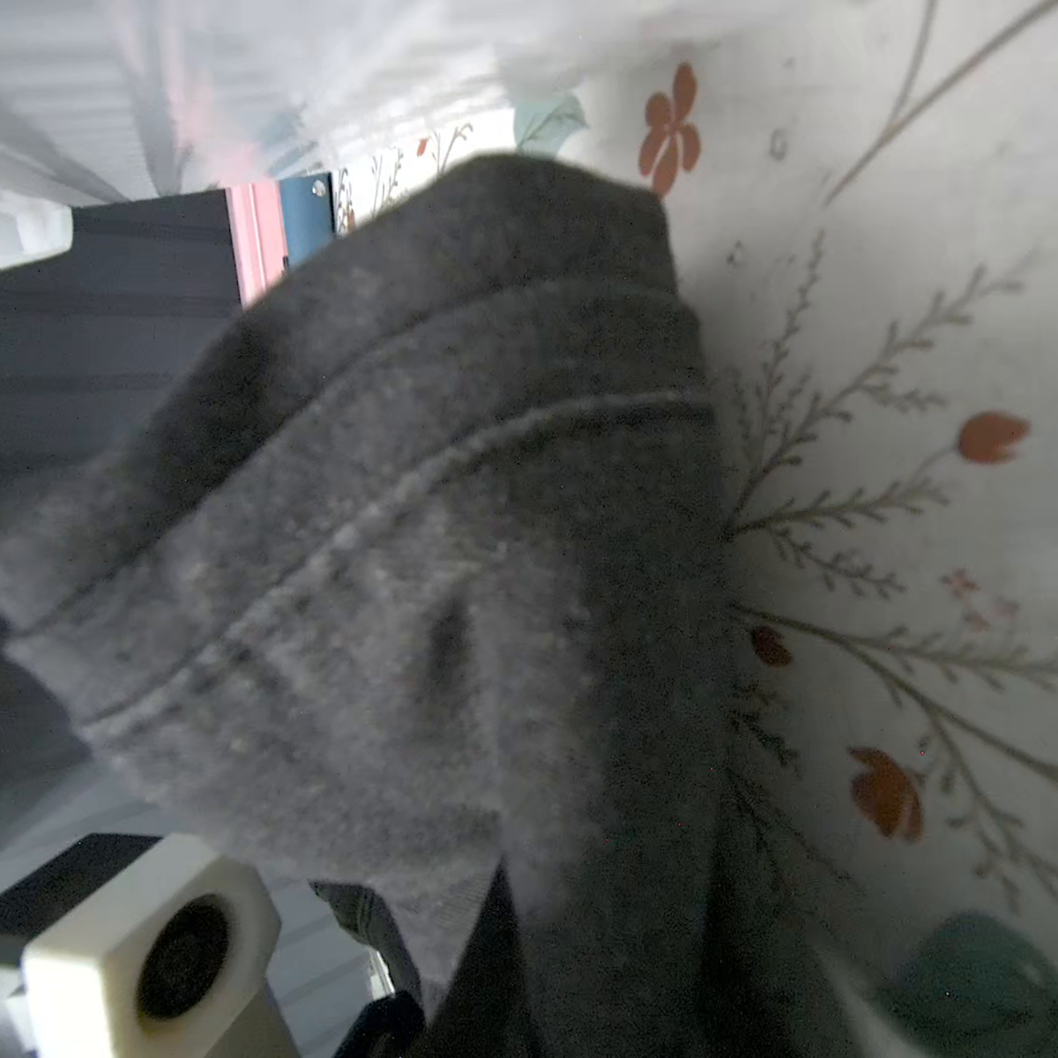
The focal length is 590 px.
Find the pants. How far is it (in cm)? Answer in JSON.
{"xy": [387, 549], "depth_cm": 5.8}
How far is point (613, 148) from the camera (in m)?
0.11
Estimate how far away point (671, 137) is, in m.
0.10
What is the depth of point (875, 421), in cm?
7.4
